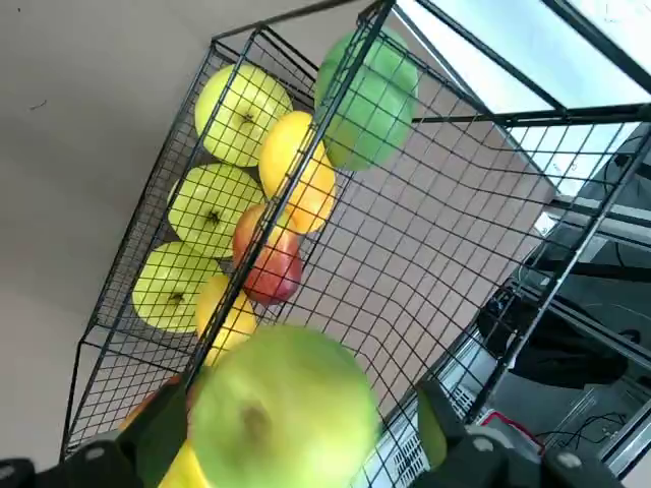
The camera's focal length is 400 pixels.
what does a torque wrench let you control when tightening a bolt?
How much torque is applied
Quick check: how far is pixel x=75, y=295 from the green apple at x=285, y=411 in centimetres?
around 49.0 cm
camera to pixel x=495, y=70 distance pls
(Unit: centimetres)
around 54.7 cm
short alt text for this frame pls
Wrist-camera view of fruit and a black wire basket
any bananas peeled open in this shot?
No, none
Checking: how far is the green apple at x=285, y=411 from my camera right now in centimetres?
around 14.4 cm
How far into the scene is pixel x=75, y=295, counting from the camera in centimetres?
around 51.7 cm
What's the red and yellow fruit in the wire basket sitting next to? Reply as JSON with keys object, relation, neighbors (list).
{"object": "red and yellow fruit", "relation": "next to", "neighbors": ["green apple", "yellow fruit"]}
